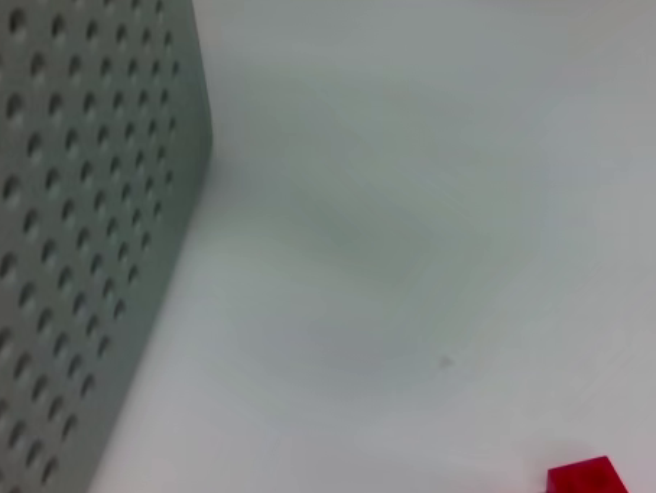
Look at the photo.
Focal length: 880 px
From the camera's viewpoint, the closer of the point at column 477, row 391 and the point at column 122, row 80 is the point at column 122, row 80.
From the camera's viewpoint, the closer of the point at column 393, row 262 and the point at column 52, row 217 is the point at column 52, row 217.
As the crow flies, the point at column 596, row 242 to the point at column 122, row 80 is 0.145 m.
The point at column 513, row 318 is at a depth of 0.248 m.
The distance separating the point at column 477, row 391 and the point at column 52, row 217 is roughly 0.123 m.
